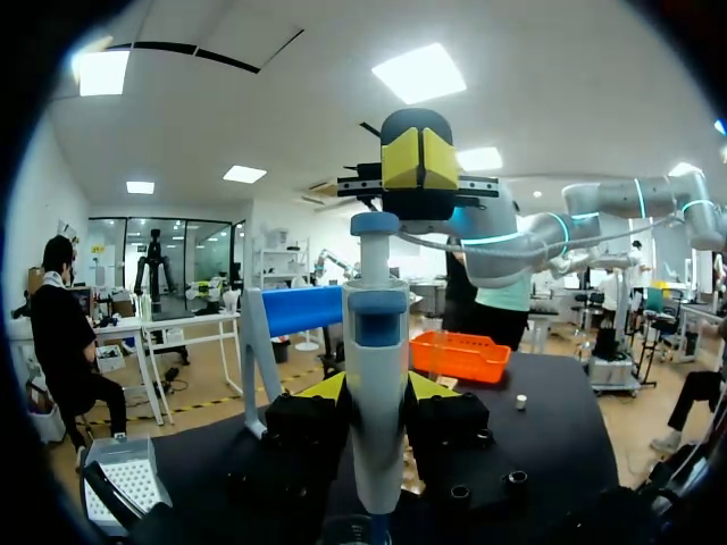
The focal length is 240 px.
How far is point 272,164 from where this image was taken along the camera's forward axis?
3.001 meters

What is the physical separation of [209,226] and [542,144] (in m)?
6.550

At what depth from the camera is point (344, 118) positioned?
2.067m

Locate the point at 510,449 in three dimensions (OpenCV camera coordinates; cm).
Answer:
(23.2, 28.4, 29.4)

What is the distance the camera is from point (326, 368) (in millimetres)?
1491

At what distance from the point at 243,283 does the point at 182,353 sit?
3.246 metres

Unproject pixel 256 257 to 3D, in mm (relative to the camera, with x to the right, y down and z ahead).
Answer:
(-2397, -547, 4414)

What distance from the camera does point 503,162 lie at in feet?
9.225

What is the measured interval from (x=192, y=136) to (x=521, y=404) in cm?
349.4

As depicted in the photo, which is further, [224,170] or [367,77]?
[224,170]

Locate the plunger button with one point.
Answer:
(375, 223)

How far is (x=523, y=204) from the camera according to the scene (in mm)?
4271

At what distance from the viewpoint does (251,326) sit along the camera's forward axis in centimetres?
29.0

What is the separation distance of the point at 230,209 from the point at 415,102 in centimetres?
503.0

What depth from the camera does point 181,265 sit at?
4120mm

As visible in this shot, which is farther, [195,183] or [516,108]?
[195,183]

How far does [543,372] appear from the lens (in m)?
0.564

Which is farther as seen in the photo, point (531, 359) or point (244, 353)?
point (531, 359)
